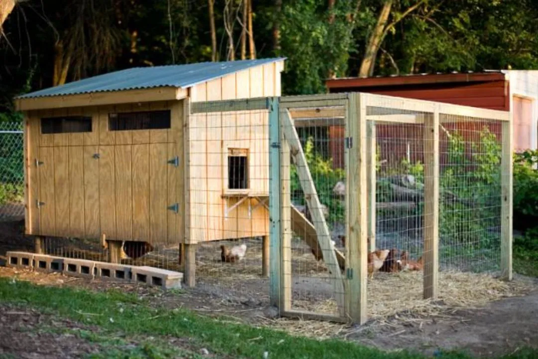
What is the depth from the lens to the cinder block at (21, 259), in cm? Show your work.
Edges: (6, 257), (33, 260)
Actual size across the line of sight ≈ 35.0 cm
Size in pixels = √((33 − 6)² + (260 − 257)²) = 27 px
Focal length ≈ 840 px
Distance = focal length × actual size ÷ size in pixels = 840 × 35.0 ÷ 27 = 1088.9 cm
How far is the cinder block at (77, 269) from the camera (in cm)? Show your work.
Edges: (63, 265), (94, 269)
Actual size across the line of sight ≈ 38.3 cm
Size in pixels = √((94 − 63)² + (269 − 265)²) = 31 px
Distance = focal length × actual size ÷ size in pixels = 840 × 38.3 ÷ 31 = 1037.8 cm
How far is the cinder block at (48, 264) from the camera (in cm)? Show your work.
Edges: (33, 260), (63, 265)
Actual size across the line of sight ≈ 38.7 cm
Size in pixels = √((63 − 33)² + (265 − 260)²) = 30 px
Distance = focal length × actual size ÷ size in pixels = 840 × 38.7 ÷ 30 = 1083.6 cm
